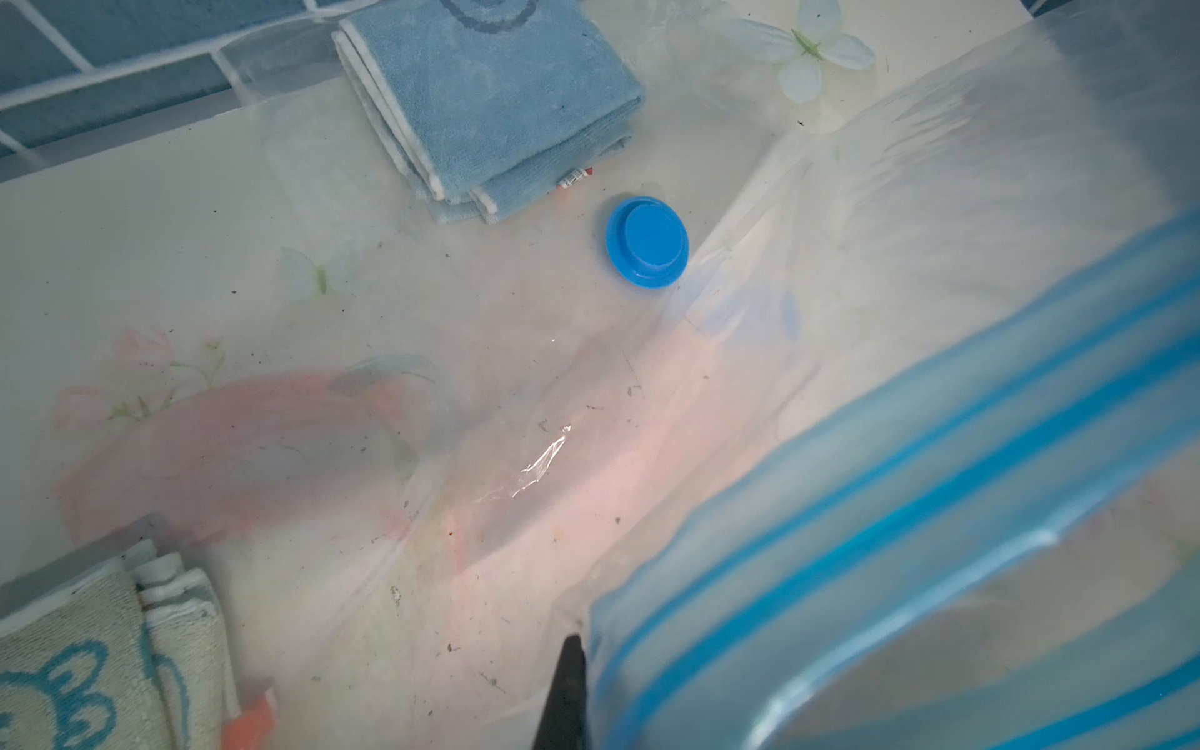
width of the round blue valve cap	5 cm.
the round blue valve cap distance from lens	25 cm.
